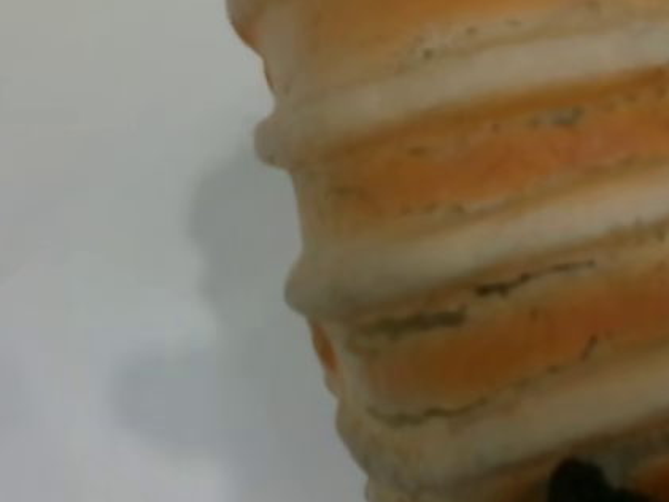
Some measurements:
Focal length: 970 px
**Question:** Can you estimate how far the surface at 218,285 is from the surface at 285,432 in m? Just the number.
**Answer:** 0.052

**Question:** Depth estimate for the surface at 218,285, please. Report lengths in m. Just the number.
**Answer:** 0.314

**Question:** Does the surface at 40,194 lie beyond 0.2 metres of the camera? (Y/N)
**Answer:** Y.

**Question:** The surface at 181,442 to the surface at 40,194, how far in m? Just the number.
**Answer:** 0.093

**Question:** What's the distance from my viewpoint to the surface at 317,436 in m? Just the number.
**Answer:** 0.308

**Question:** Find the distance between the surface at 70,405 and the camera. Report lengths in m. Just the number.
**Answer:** 0.303

